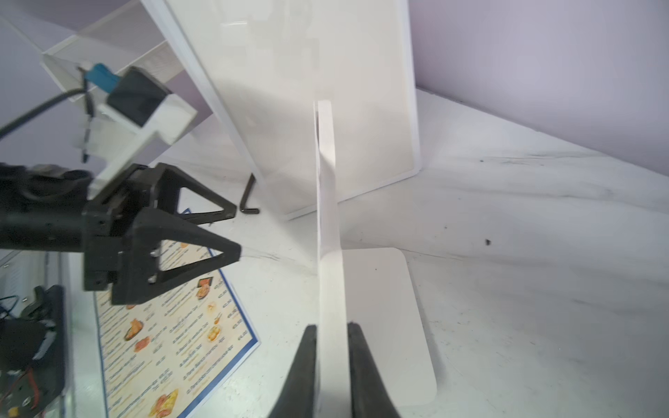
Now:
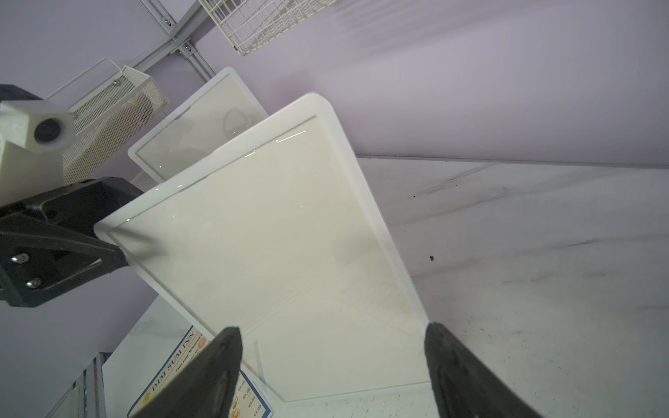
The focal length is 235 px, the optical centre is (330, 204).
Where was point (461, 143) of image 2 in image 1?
[568, 114]
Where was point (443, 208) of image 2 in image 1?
[517, 188]
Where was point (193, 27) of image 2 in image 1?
out of view
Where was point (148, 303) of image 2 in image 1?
hidden
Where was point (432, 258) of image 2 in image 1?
[488, 242]
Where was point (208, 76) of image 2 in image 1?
out of view
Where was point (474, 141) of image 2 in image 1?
[588, 116]
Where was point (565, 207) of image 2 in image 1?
out of view
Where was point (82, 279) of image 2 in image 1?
moved
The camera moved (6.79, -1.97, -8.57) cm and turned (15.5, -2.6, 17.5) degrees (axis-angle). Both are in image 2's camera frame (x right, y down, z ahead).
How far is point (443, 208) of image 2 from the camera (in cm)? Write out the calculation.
In image 1: (517, 188)
Lens distortion: small
Corrected for the turn = (517, 188) rotated by (-15.5, 2.6, -17.5) degrees = (528, 193)
Disparity in x = 528 - 443 = 85 px
Pixels from centre = 528 - 330 = 198 px
Depth = (focal length * move right - pixels from centre * move ahead) / disparity = (235 * 6.79 - 198 * (-8.57)) / 85 = (1595.65 - (-1696.86)) / 85 = 3292.51 / 85 = 38.7 cm
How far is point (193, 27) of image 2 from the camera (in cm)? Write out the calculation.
In image 1: out of view, so can't triangulate
Depth ≈ 55.8 cm
